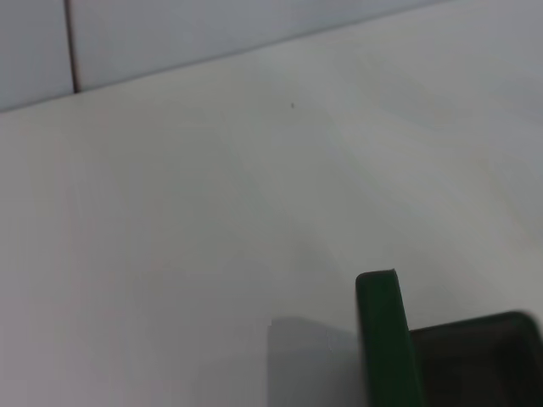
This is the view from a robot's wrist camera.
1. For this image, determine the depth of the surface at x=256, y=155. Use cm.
Somewhere near 33.9 centimetres.
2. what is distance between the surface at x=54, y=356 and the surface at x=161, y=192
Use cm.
The distance is about 10.9 centimetres.
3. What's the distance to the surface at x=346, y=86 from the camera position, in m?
0.403 metres from the camera.
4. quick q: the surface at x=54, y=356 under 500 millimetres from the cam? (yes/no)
yes
